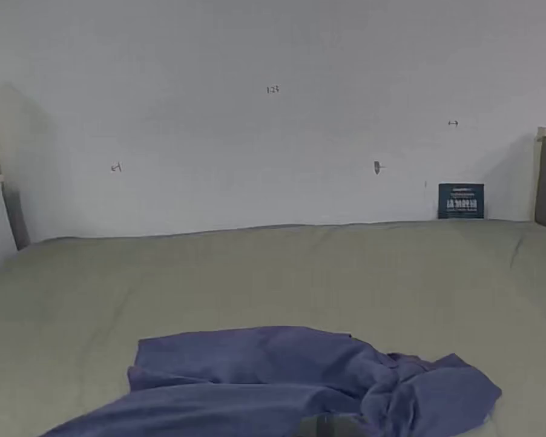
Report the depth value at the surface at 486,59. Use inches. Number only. 38.0
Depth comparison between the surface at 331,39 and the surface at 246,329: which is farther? surface at 331,39
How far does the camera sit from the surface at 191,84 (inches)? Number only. 45.3
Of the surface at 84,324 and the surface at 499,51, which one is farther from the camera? surface at 499,51
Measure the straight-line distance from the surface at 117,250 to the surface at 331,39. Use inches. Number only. 38.6
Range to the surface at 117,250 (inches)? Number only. 42.7
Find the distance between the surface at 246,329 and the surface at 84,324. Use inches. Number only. 14.1
